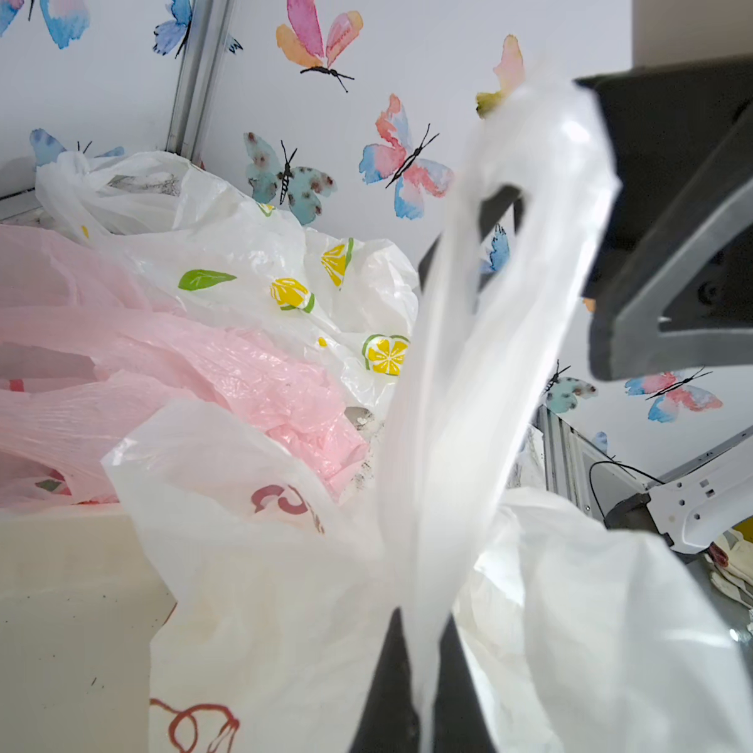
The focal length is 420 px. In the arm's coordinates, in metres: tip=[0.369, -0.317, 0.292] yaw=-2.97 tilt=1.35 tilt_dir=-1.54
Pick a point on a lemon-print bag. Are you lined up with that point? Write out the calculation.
Lemon-print bag: at (259, 261)
Spot straight below the gripper: below the image
Gap right in the image ≈ -0.080 m
Gap up in the image ≈ 0.361 m
Image right, in the arm's axes = (cos(yaw), sin(yaw)) = (cos(-2.97), sin(-2.97)) = (-0.985, -0.171)
Image up, in the arm's axes = (-sin(yaw), cos(yaw)) = (0.171, -0.985)
Move = gap right × image right + gap up × image up = -0.080 × (-0.985, -0.171) + 0.361 × (0.171, -0.985) = (0.141, -0.342) m
Goal = tip + move = (0.369, -0.317) + (0.141, -0.342) = (0.510, -0.659) m
Length of the move = √(0.141² + (-0.342)²) = 0.370 m
Lined up (within 0.02 m)? 0.370 ≥ 0.02, so no
